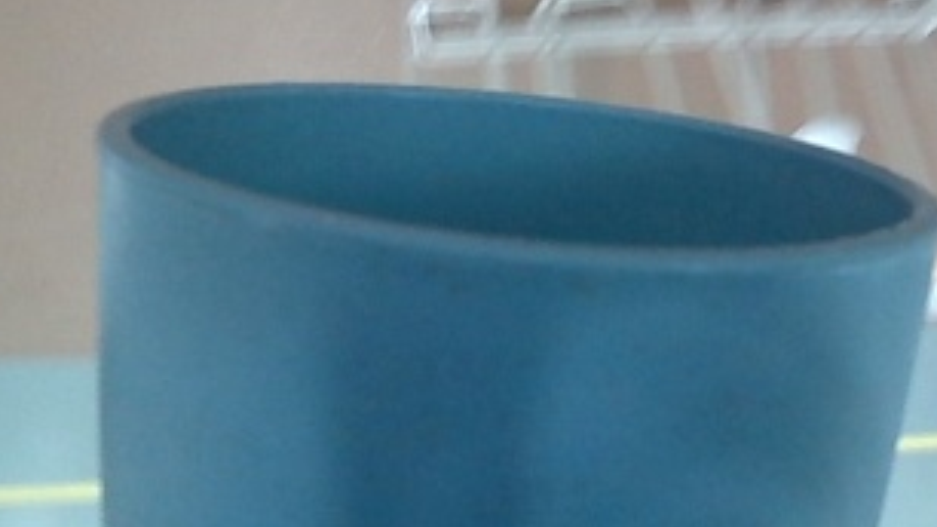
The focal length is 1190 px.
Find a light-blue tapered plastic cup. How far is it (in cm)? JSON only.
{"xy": [503, 393], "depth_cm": 7.9}
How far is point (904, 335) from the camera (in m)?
0.10
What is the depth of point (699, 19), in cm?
50.5
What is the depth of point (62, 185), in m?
0.56
